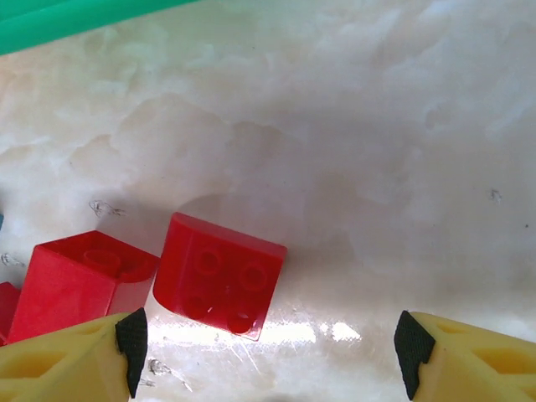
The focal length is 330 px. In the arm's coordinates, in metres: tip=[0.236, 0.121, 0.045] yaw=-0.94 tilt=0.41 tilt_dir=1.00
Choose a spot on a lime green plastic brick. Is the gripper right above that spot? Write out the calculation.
Lime green plastic brick: at (30, 23)
Spot straight below the gripper: (284, 286)
Error right in the picture ≈ -0.074 m
Error up in the picture ≈ 0.091 m
Picture right, in the arm's axes = (cos(yaw), sin(yaw)) = (cos(-0.94), sin(-0.94)) = (0.590, -0.808)
Picture up, in the arm's axes = (-sin(yaw), cos(yaw)) = (0.808, 0.590)
Move = error right × picture right + error up × picture up = -0.074 × (0.590, -0.808) + 0.091 × (0.808, 0.590) = (0.030, 0.113) m
Target = tip + move = (0.236, 0.121) + (0.030, 0.113) = (0.266, 0.234) m
Length of the move = √(0.030² + 0.113²) = 0.117 m
Lined up (within 0.02 m)? 0.117 ≥ 0.02, so no
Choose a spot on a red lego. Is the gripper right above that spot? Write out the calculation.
Red lego: at (219, 272)
Spot straight below the gripper: (284, 286)
Error right in the picture ≈ -0.021 m
Error up in the picture ≈ 0.010 m
Picture right, in the arm's axes = (cos(yaw), sin(yaw)) = (cos(-0.94), sin(-0.94)) = (0.590, -0.808)
Picture up, in the arm's axes = (-sin(yaw), cos(yaw)) = (0.808, 0.590)
Move = error right × picture right + error up × picture up = -0.021 × (0.590, -0.808) + 0.010 × (0.808, 0.590) = (-0.004, 0.023) m
Target = tip + move = (0.236, 0.121) + (-0.004, 0.023) = (0.232, 0.144) m
Length of the move = √((-0.004)² + 0.023²) = 0.023 m
Lined up (within 0.02 m)? 0.023 ≥ 0.02, so no
